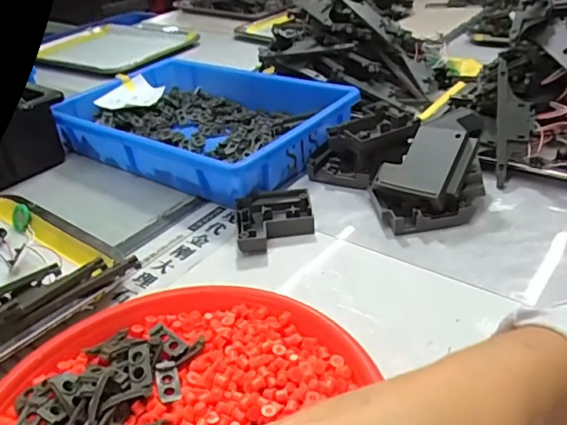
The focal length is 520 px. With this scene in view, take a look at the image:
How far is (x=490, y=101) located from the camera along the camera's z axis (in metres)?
0.590

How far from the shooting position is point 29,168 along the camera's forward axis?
2.178ft

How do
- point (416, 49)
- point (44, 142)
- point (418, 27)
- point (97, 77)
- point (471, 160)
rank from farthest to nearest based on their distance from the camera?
point (418, 27), point (97, 77), point (416, 49), point (44, 142), point (471, 160)

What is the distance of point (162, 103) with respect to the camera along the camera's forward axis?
79.0 cm

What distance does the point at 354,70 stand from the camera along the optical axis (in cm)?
71.7

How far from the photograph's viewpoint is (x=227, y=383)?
331 millimetres

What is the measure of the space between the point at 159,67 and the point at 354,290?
0.584 meters

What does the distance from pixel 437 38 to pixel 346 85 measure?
9.80 inches

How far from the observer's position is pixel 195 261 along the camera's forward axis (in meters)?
0.486

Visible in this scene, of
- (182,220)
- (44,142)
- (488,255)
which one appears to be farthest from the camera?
(44,142)

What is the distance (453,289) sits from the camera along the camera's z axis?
1.378ft

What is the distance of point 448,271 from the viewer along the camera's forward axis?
0.440 m

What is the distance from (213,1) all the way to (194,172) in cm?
96.3

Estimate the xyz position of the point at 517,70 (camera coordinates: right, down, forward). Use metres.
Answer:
(0.259, -0.157, 0.573)

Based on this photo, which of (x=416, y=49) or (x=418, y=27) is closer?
(x=416, y=49)

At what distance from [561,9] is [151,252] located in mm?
522

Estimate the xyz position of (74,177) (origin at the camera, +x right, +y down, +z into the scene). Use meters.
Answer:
(-0.264, -0.044, 0.658)

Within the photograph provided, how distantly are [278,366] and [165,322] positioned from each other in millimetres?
101

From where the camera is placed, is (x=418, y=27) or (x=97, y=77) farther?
(x=418, y=27)

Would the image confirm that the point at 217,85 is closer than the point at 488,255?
No

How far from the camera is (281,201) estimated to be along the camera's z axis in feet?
1.751

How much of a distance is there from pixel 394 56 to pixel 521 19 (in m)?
0.190

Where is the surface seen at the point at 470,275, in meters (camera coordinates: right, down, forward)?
(0.155, 0.053, 0.433)
